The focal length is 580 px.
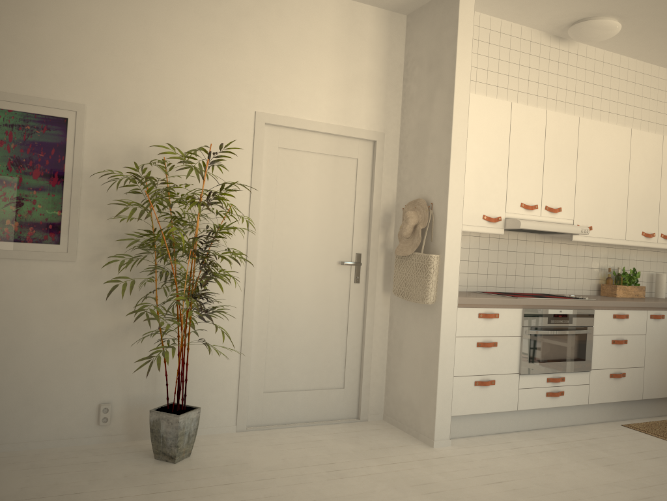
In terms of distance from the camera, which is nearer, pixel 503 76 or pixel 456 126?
pixel 456 126

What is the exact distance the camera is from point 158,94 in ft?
11.2

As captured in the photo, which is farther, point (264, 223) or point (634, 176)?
point (634, 176)

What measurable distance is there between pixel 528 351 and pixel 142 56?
3111 mm

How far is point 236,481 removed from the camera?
2887mm

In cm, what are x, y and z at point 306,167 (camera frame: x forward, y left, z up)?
(387, 18, 53)

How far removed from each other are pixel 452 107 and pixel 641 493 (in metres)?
2.41

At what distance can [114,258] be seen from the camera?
3321mm

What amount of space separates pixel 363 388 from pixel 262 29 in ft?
8.18

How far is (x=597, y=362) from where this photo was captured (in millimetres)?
4274

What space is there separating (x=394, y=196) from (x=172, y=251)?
1602 millimetres

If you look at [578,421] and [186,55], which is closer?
[186,55]

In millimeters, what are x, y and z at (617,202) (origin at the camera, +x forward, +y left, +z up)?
(4668, -2298, 353)

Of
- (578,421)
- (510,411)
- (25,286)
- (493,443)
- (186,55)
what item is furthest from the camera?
(578,421)

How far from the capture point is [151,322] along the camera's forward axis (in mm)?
3415

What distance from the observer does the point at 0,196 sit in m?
3.05

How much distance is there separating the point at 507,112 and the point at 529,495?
2547 mm

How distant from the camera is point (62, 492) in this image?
2639 millimetres

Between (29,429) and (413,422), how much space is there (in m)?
2.28

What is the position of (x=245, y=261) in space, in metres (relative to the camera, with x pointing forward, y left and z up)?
(3.66, 0.56, -0.10)

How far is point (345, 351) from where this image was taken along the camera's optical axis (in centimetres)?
403

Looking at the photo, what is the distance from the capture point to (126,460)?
10.1ft

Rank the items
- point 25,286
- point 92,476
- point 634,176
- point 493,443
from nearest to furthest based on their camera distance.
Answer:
point 92,476, point 25,286, point 493,443, point 634,176
